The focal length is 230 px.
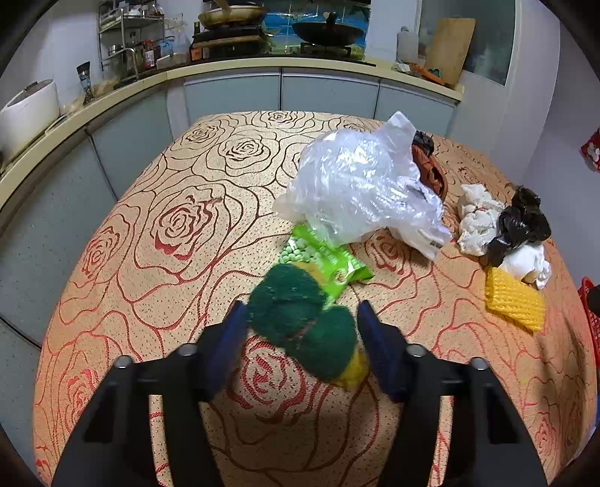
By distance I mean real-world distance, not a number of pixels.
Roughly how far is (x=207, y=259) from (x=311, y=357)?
10.4 cm

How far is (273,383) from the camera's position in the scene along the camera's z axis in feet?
0.36

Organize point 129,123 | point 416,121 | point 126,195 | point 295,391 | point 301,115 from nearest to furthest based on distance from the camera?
point 295,391
point 126,195
point 301,115
point 129,123
point 416,121

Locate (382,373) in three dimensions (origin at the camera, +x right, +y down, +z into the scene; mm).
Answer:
(31, 47, 74)

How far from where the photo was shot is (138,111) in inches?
18.71

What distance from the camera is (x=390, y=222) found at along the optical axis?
0.416ft

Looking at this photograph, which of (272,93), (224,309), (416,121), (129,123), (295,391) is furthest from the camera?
(416,121)

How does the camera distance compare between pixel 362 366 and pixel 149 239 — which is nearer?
pixel 362 366

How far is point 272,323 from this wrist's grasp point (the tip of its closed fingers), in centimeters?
2.6

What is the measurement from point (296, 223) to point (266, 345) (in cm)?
7.6

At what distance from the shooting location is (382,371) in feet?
0.24

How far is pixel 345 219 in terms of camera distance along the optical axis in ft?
0.40

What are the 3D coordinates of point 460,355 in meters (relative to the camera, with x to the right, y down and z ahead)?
(0.110, 0.073, 0.117)

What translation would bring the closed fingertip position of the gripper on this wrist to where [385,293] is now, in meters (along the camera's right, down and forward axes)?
(0.060, -0.004, 0.020)

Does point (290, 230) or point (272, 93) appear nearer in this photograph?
point (290, 230)

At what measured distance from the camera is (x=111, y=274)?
145 mm

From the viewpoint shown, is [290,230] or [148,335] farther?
[290,230]

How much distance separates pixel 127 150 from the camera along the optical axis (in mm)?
474

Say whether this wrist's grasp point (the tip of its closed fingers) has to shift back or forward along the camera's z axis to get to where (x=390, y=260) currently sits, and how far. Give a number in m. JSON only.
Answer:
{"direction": "forward", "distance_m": 0.039}

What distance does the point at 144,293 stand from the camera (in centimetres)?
13.8

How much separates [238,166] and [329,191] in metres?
0.17

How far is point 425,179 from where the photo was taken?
202mm

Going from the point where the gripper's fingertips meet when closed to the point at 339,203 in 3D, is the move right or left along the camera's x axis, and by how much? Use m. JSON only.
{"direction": "right", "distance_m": 0.021}

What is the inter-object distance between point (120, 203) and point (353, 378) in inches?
11.18

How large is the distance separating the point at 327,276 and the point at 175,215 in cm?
15.0

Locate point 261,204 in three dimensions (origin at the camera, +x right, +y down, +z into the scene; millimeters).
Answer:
(-34, -40, 205)

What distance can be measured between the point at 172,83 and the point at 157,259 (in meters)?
0.83
